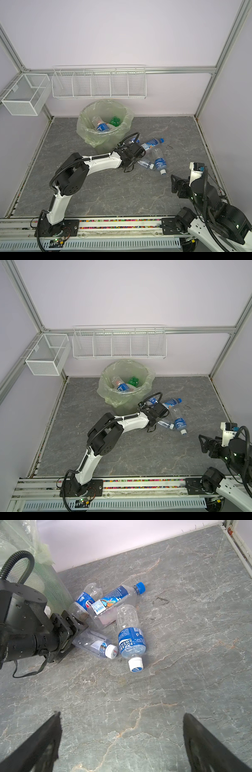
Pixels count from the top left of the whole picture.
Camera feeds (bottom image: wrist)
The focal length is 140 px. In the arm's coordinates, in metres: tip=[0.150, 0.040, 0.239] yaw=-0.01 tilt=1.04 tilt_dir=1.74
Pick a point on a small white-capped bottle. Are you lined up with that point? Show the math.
Small white-capped bottle: at (92, 643)
Going straight down, the gripper lands at: (155, 729)
Error right in the picture ~ -0.131 m
Error up in the picture ~ 0.181 m
Picture right, in the arm's axes = (cos(yaw), sin(yaw)) = (cos(-0.01), sin(-0.01)) = (1.000, -0.010)
Picture up, in the arm's axes = (-sin(yaw), cos(yaw)) = (0.010, 1.000)
Move = error right * picture right + error up * picture up = -0.131 * (1.000, -0.010) + 0.181 * (0.010, 1.000) = (-0.129, 0.182) m
Goal = tip + move = (0.150, 0.040) + (-0.129, 0.182) = (0.021, 0.222) m
Length of the move = sqrt((-0.129)**2 + 0.182**2) = 0.223 m
Lined up (within 0.02 m)? 0.223 >= 0.02, so no
